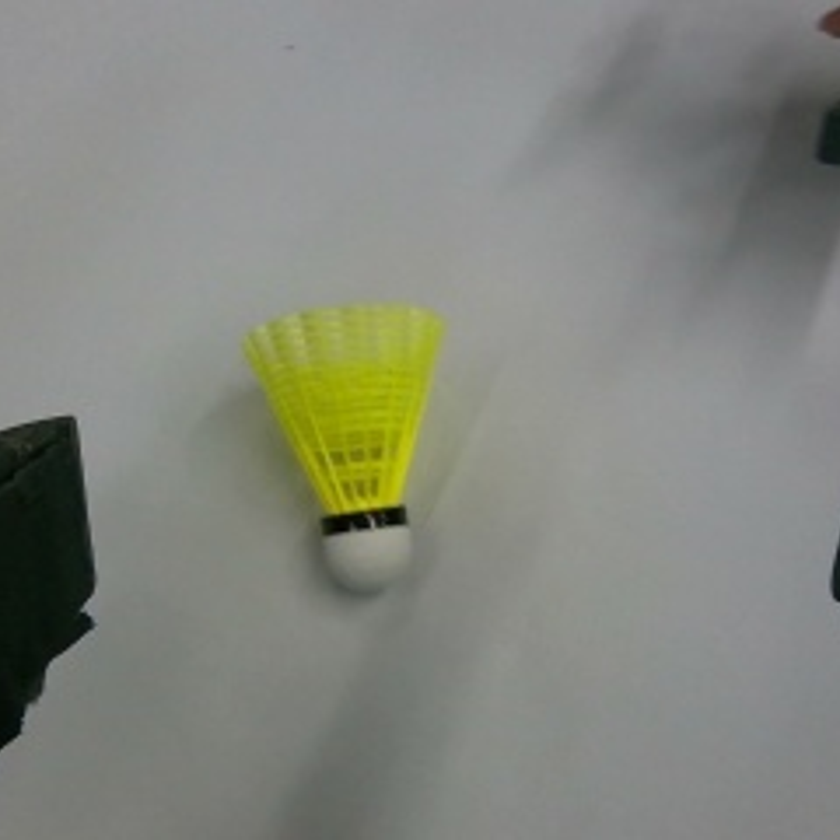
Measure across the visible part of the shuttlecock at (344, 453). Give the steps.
Real span ~ 8.1 cm
Endpoints: (344, 309), (344, 586)
Span in the image = 586 - 309 = 277 px
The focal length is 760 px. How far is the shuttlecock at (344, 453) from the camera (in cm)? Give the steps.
Distance from the camera = focal length * real span / span in the image = 760 * 8.1 / 277 = 22.2 cm
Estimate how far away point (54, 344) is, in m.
0.275
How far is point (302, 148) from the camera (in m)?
0.320
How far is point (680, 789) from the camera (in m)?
0.218
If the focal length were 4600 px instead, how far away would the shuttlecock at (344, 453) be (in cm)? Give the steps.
Distance from the camera = focal length * real span / span in the image = 4600 * 8.1 / 277 = 134.5 cm
